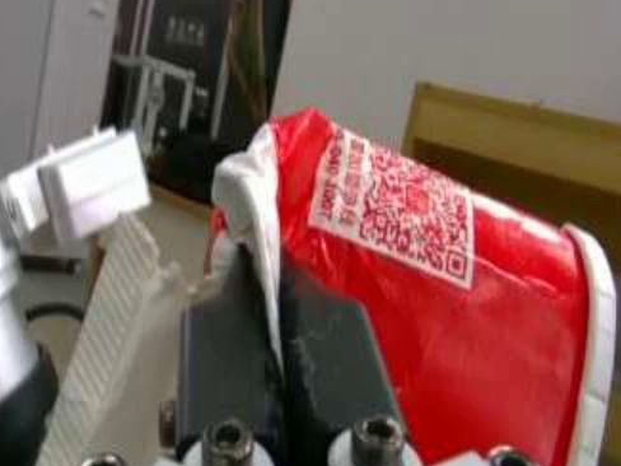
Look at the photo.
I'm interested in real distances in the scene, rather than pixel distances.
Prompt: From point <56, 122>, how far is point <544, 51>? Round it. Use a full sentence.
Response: The straight-line distance between point <56, 122> and point <544, 51> is 1.6 meters.

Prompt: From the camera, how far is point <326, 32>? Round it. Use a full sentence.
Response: Relative to the camera, point <326, 32> sits at a depth of 2.3 meters.

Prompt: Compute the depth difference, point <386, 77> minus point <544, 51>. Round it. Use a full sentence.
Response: From the camera, point <386, 77> is more distant than point <544, 51> by 0.3 meters.

